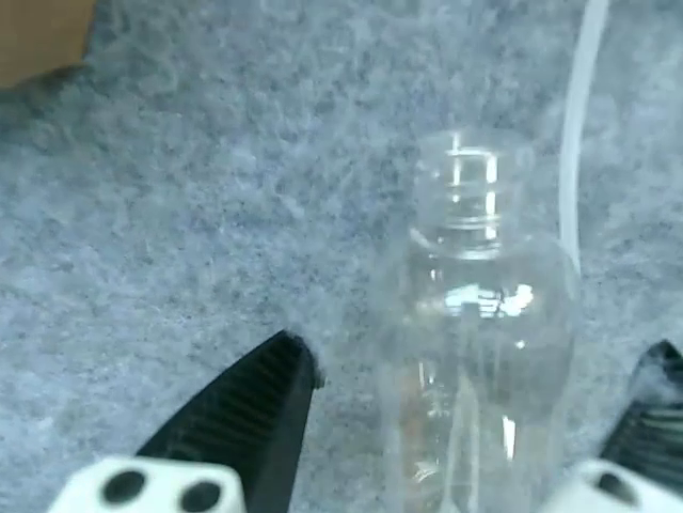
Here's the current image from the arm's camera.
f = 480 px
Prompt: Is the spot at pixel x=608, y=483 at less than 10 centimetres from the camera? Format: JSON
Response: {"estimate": true}

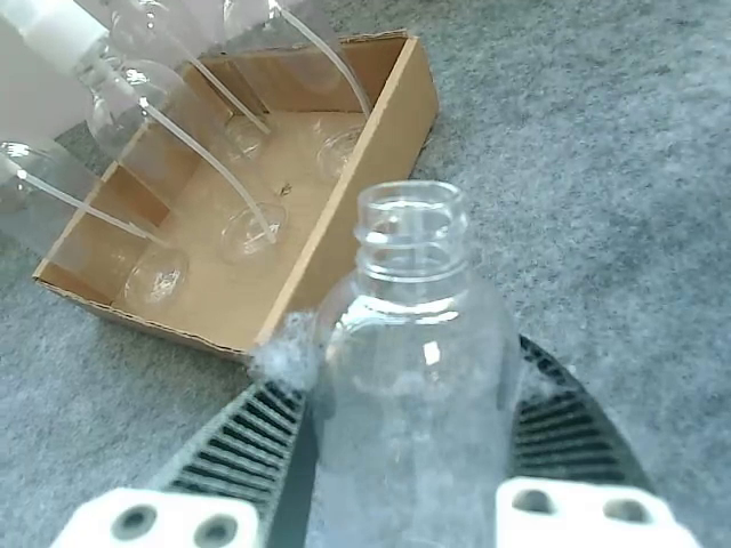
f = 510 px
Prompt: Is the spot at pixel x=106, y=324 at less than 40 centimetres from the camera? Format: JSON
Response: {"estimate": true}

